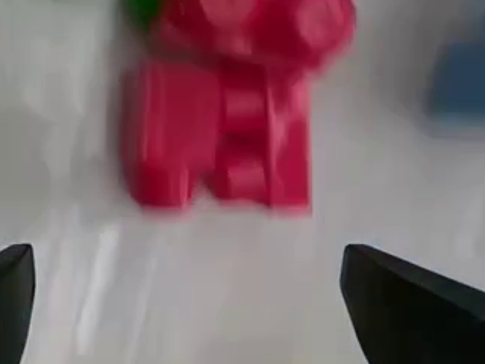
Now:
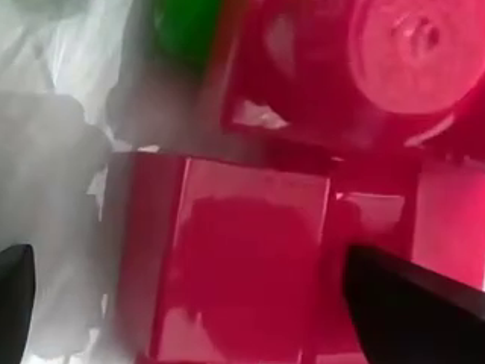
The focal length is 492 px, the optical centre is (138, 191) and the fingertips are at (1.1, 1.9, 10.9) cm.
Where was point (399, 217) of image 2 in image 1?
[261, 108]
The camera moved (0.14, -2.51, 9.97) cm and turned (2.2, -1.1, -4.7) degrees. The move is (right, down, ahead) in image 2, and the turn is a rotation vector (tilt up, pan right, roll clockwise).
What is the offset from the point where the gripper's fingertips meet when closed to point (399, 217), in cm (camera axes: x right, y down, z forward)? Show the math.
In image 1: (261, 108)
Lens distortion: small
Without the rotation = (261, 108) rotated by (-2.2, 1.1, 4.7) degrees = (276, 138)
Shift in x = 276 - 399 = -123 px
Pixels from centre = 276 - 138 = 138 px
Depth = (focal length * move right - pixels from centre * move ahead) / shift = (492 * 0.14 - 138 * 9.97) / (-123) = (68.88 - 1375.86) / (-123) = -1306.98 / (-123) = 10.6 cm
Right of the camera = (x - centre x) * depth / focal length = (399 - 138) * 10.6 / 492 = 5.6 cm
Down from the camera = (y - centre y) * depth / focal length = (217 - 191) * 10.6 / 492 = 0.6 cm
Offset = (right, down, depth) - fingertips = (5.6, 0.6, 10.6) - (1.1, 1.9, 10.9) = (4.5, -1.3, -0.3) cm
Between the fingers? maybe
